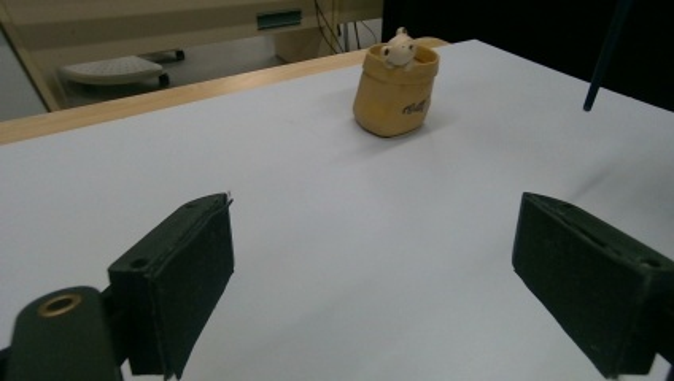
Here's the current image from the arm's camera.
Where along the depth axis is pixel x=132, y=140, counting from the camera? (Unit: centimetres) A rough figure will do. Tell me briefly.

In camera coordinates, pixel x=132, y=140 has a depth of 34 centimetres.

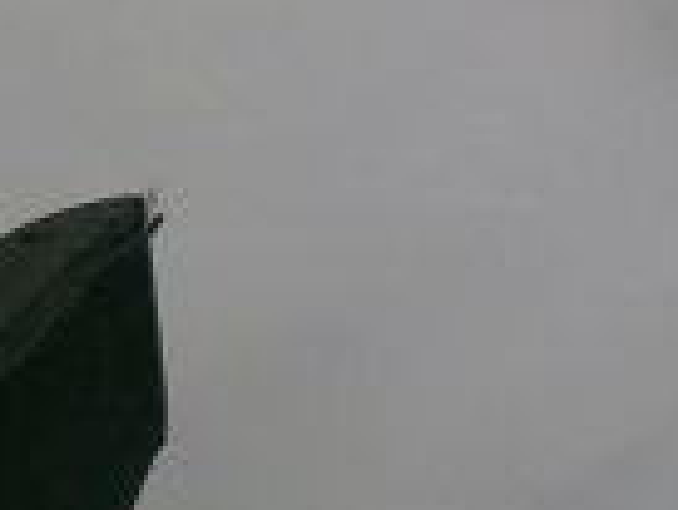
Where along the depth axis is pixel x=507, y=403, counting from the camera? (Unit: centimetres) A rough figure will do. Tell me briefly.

In camera coordinates, pixel x=507, y=403 has a depth of 21 centimetres.

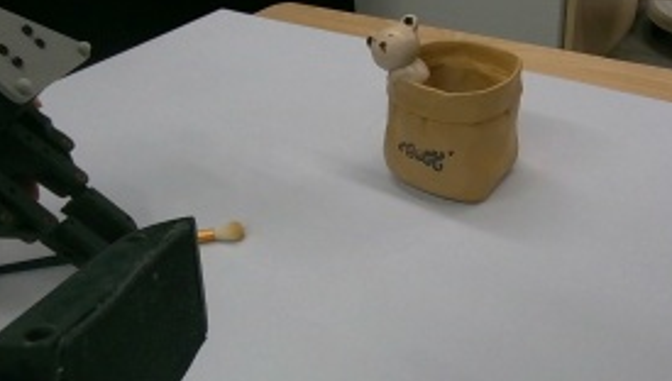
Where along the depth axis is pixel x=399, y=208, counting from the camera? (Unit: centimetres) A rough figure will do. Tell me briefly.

In camera coordinates, pixel x=399, y=208 has a depth of 33 centimetres.

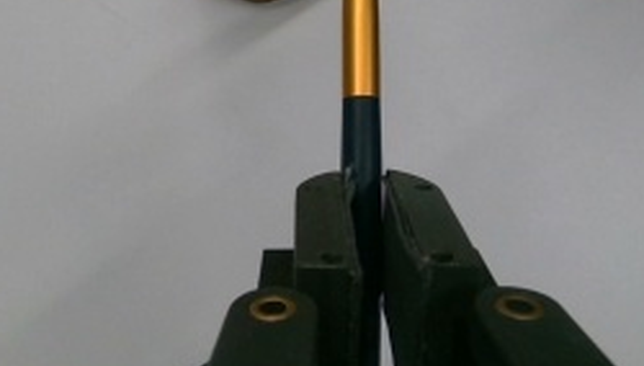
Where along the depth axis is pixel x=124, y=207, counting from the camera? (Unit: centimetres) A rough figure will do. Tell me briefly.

In camera coordinates, pixel x=124, y=207 has a depth of 21 centimetres.

